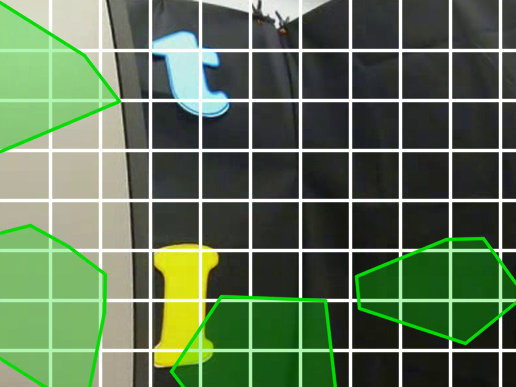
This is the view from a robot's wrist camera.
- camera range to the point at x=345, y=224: 45.3 in
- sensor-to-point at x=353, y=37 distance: 45.1 in
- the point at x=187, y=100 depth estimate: 44.9 in
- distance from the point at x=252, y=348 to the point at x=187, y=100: 30.9 in
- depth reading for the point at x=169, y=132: 43.5 in
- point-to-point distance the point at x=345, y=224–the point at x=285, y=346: 16.9 in
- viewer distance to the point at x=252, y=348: 44.6 in
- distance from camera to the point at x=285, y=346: 47.1 in
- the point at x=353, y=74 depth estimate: 45.5 in
